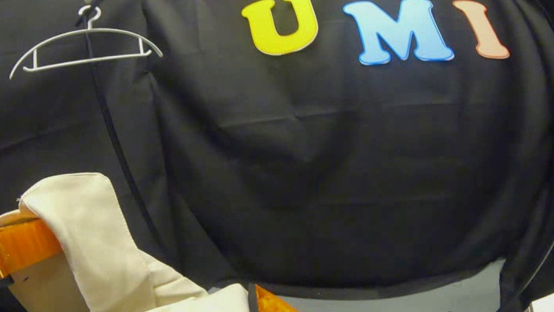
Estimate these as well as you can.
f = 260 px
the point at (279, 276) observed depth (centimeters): 100.7
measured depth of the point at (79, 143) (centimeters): 65.7
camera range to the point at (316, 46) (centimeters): 80.4
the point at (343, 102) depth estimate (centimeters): 81.1
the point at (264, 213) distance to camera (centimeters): 95.0
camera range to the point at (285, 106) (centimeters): 86.9
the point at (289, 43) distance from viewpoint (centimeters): 83.0
